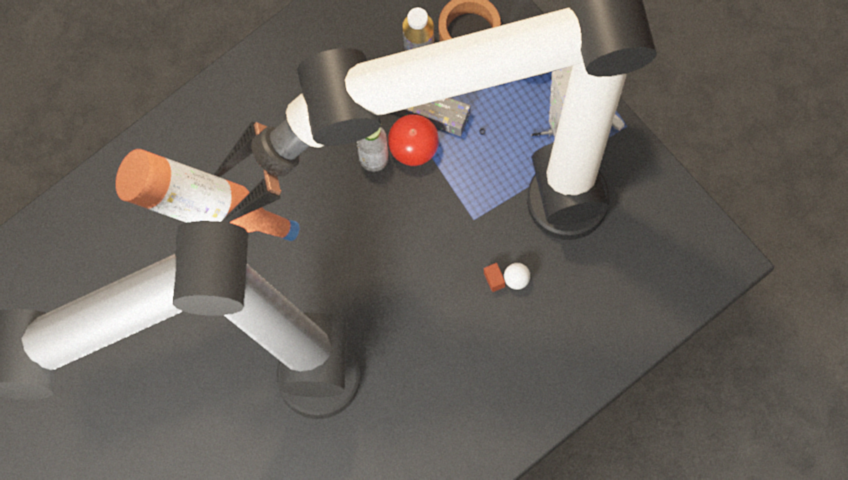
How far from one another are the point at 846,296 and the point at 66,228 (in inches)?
64.39

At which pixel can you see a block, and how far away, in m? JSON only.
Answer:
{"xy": [494, 277], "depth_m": 4.355}

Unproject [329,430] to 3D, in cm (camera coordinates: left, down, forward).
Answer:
(14.6, 29.3, 431.3)

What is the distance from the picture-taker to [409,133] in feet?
14.365

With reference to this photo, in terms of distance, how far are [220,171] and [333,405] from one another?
0.448 meters

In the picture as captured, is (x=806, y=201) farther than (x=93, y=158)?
Yes

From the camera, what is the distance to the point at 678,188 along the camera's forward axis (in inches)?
174.02

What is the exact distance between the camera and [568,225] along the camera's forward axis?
4.368 metres

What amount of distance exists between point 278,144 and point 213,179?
13.3 centimetres

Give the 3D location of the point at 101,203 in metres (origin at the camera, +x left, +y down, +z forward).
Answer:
(0.510, -0.058, 4.432)

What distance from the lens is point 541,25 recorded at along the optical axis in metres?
3.742

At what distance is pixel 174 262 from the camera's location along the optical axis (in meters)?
3.779

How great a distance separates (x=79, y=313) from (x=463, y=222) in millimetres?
793

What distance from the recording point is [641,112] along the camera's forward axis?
17.819ft

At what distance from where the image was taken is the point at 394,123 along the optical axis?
14.641 ft

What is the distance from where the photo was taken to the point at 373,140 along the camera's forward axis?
4325mm

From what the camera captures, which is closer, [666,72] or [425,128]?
[425,128]
